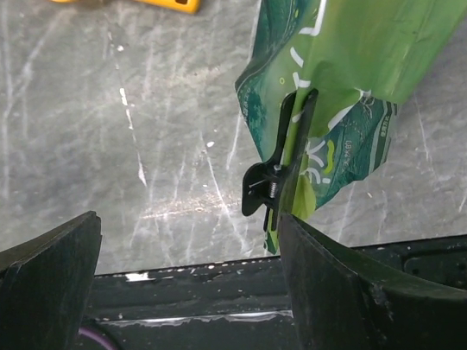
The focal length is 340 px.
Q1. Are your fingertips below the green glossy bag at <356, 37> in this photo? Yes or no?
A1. Yes.

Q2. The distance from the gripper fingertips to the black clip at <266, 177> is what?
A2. 5.5 cm in a straight line.

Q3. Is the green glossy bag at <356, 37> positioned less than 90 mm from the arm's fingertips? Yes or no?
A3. No.

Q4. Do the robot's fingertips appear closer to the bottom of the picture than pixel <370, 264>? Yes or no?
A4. No.

